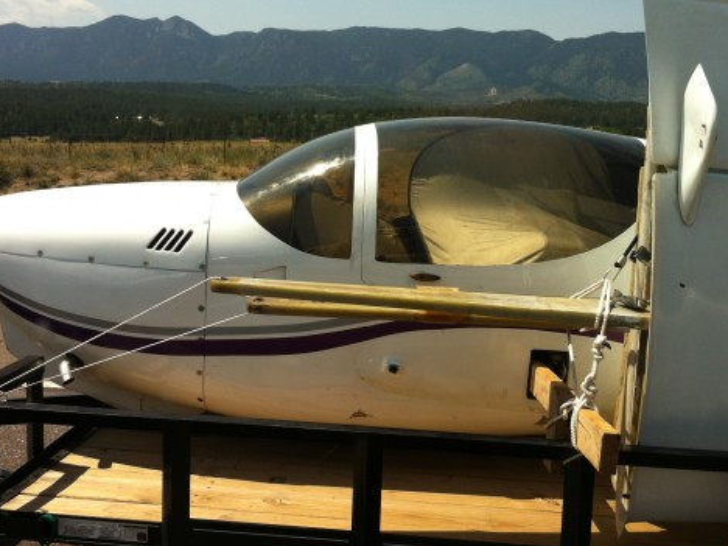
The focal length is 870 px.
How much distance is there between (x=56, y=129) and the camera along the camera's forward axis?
74.5 meters

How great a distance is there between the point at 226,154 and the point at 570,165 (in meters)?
37.0

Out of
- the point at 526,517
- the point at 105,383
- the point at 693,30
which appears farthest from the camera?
the point at 105,383

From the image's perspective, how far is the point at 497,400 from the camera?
162 inches

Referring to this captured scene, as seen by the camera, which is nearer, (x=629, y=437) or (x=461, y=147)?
(x=629, y=437)

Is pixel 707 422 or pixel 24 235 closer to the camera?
pixel 707 422

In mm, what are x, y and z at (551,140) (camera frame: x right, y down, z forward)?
(934, -659, 4341)

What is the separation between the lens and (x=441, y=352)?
13.3 ft

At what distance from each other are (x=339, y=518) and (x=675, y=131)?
80.8 inches

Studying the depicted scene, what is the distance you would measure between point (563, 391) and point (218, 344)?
5.53 ft

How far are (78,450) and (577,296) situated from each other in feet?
8.55

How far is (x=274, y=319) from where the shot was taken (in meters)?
4.16

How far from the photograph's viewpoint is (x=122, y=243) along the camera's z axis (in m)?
4.34

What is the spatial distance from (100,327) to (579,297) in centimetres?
236

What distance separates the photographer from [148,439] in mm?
4683

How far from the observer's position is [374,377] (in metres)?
4.13

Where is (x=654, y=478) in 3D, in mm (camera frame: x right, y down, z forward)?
(1085, 768, 3276)

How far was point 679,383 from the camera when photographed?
3.17 m

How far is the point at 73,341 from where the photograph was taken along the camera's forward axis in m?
4.49

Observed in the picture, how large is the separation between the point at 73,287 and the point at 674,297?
287 cm

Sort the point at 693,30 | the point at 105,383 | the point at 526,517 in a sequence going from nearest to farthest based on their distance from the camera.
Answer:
the point at 693,30 < the point at 526,517 < the point at 105,383

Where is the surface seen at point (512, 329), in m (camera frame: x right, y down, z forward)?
(0.68, 0.26, 3.99)
